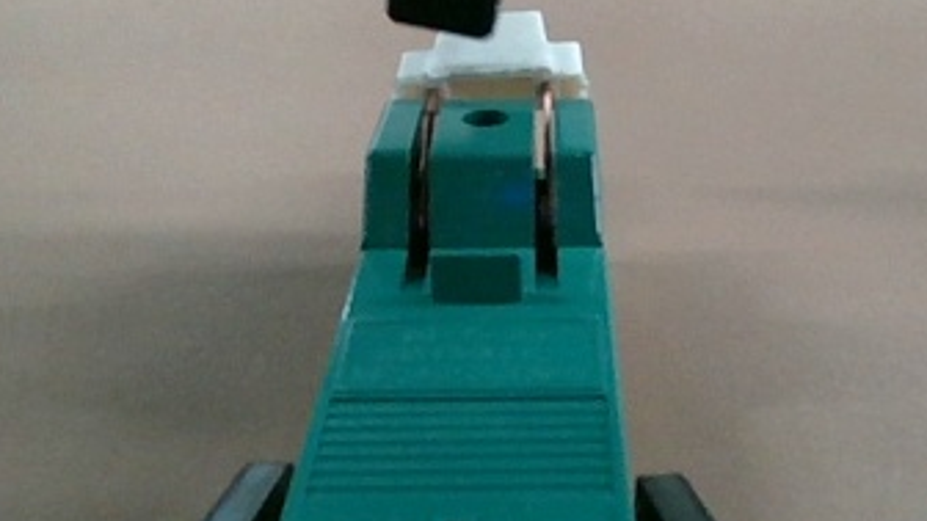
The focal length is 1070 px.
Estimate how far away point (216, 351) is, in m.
0.213
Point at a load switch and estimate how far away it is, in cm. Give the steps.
Location: (464, 406)
Edges: (329, 366), (616, 366)
Apparent size = 616 - 329 = 287 px
Physical size ≈ 4.1 cm
Distance = focal length × physical size / apparent size = 1070 × 4.1 / 287 = 15.3 cm
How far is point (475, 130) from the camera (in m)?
0.193
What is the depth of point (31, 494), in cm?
17.4
